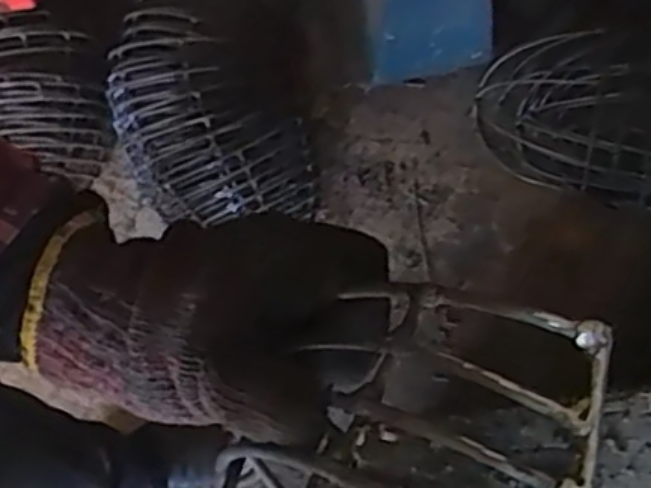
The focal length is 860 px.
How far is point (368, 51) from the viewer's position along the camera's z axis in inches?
47.49

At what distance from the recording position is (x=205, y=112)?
1087 millimetres

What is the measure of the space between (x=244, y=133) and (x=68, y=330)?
814 mm

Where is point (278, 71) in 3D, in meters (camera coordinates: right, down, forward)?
(-0.068, -0.250, 1.244)

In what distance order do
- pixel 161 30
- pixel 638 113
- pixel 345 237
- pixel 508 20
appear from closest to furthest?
pixel 345 237
pixel 638 113
pixel 161 30
pixel 508 20

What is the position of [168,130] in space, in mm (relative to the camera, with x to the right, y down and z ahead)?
(-201, -145, 1106)

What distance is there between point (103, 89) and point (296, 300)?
93.1 centimetres

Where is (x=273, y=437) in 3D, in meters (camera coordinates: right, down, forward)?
(-0.017, 0.062, 0.274)

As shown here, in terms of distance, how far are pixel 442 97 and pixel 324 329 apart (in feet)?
3.19

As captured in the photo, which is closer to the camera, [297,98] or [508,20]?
[297,98]

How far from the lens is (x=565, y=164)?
3.694 feet

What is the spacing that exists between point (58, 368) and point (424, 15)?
907mm

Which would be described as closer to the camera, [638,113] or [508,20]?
[638,113]

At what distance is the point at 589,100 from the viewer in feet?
3.56

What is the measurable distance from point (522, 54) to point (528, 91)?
50mm

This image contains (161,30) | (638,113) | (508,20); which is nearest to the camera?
(638,113)

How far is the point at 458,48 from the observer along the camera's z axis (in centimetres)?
117.8

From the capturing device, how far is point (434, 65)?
120.7cm

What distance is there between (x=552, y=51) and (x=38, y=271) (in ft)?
3.09

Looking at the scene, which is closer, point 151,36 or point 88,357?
point 88,357

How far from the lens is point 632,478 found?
252 millimetres

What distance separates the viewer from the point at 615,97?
3.517 ft

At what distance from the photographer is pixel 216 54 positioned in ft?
3.65
